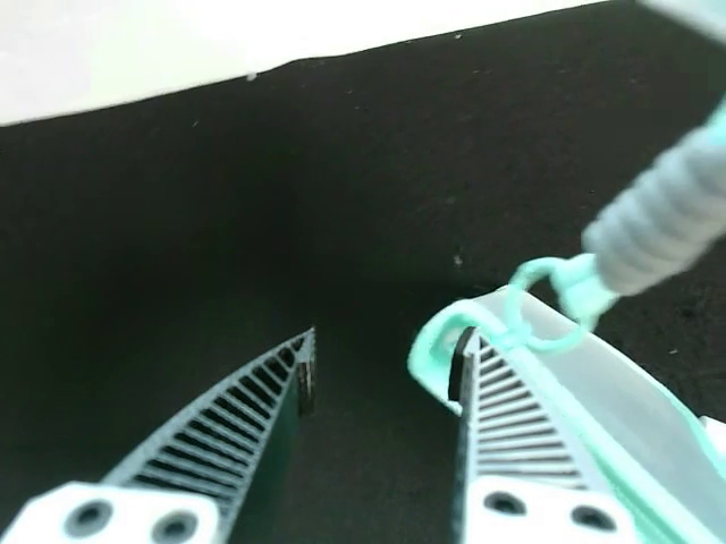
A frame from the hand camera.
far object the surface at (138, 404) vs the surface at (237, 484) - The surface at (138, 404)
the surface at (368, 332) observed depth - 34.4 centimeters
estimated depth of the surface at (433, 163) - 36.6 centimeters
camera-to-surface at (137, 465) distance - 8.4 centimeters
the surface at (258, 186) observed depth - 38.5 centimeters
the surface at (457, 156) distance to camera - 36.5 centimeters
